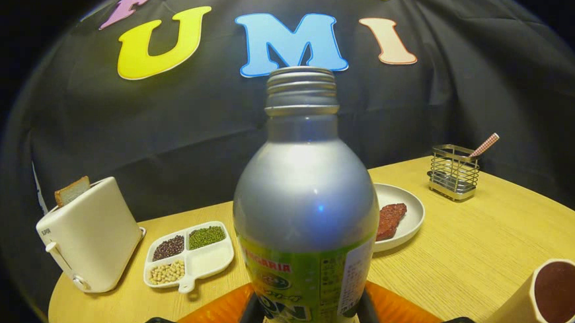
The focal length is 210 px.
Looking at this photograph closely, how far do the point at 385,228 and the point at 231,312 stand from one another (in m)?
0.220

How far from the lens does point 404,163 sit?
60.6cm

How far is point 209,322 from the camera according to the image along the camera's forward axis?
7.1 centimetres

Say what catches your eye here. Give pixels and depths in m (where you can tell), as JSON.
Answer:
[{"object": "orange mat", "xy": [216, 314], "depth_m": 0.080}, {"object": "wooden table", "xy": [477, 249], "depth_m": 0.170}, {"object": "white toaster", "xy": [90, 236]}, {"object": "white plate", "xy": [409, 219], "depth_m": 0.262}, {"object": "silver bottle", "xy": [305, 216], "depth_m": 0.069}, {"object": "cream cup", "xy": [543, 305]}]

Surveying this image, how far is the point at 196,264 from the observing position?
24.1 cm

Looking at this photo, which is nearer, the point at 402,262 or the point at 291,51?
the point at 402,262

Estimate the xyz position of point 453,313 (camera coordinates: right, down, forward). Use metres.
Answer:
(0.150, 0.153, 0.095)

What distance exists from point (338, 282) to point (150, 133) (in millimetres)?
590

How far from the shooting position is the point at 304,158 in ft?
0.259

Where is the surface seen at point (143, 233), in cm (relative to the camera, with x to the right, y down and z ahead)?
(-31.6, 15.7, 35.3)

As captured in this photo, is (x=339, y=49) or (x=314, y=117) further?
(x=339, y=49)

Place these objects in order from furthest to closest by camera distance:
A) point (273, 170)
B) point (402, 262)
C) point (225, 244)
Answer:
1. point (225, 244)
2. point (402, 262)
3. point (273, 170)

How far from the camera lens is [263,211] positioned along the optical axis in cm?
7.3

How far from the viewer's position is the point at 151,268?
0.726 feet

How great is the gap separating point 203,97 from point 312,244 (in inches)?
21.83

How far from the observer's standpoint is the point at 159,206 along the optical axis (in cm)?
51.5

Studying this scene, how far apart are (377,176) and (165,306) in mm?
549

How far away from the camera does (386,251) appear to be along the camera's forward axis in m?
0.223
